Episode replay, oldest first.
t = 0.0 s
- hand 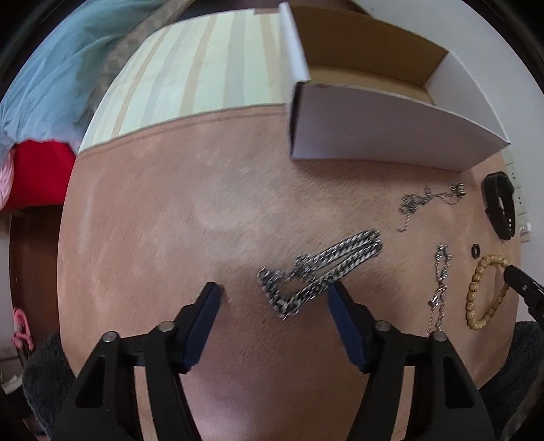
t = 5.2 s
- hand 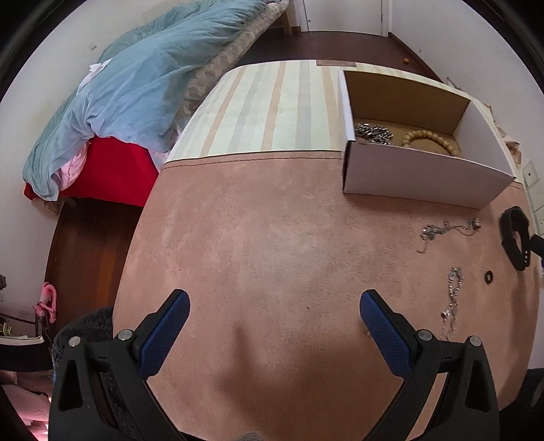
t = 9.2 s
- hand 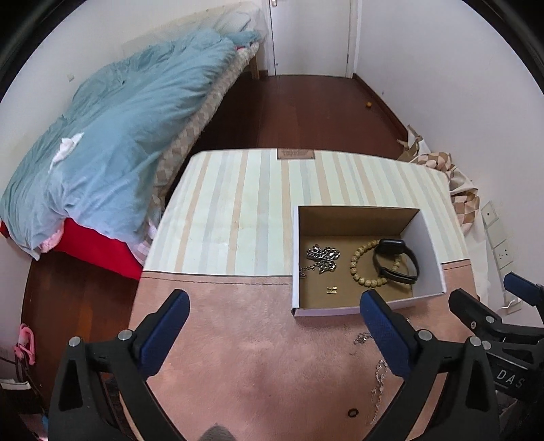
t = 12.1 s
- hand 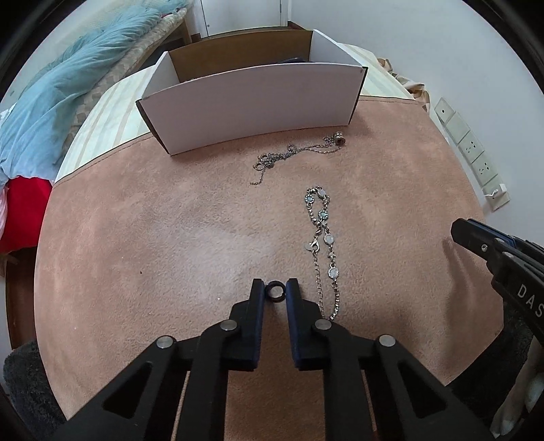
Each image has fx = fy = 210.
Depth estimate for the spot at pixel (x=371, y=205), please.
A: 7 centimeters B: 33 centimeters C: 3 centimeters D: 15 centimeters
D
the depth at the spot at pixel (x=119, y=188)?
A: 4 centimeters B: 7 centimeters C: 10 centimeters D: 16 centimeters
D
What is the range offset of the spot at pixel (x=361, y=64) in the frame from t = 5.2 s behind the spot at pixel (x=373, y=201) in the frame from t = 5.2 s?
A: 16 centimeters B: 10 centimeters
B
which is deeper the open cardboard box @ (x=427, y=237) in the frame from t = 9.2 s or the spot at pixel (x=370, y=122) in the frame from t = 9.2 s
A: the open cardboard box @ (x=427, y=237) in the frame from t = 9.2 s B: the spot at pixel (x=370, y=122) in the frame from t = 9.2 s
B
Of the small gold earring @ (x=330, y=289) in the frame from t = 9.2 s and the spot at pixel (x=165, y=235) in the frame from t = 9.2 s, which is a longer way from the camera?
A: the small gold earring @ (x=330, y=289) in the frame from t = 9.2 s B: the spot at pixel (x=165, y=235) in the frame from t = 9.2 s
B
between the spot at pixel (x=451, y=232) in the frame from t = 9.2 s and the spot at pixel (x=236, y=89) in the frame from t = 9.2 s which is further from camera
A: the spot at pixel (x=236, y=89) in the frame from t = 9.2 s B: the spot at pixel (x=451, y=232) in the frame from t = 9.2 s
A
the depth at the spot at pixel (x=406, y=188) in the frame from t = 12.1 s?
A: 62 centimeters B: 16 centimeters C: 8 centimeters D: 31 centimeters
B
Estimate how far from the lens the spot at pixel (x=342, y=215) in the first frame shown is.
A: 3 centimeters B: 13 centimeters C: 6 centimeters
B
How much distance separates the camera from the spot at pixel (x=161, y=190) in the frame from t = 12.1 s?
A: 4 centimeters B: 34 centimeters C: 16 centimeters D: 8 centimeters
C
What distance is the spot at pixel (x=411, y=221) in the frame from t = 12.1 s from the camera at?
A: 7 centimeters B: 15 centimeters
B
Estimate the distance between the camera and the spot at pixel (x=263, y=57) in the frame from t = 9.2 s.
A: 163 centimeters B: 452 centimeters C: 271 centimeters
A
